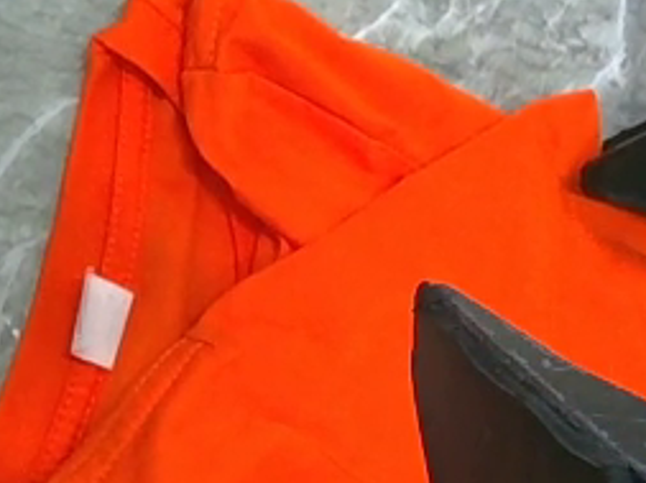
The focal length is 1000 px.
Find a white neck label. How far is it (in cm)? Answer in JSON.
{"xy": [105, 315], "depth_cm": 31.7}
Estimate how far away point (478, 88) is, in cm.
40.0
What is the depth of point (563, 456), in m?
0.09
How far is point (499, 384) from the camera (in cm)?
10.6
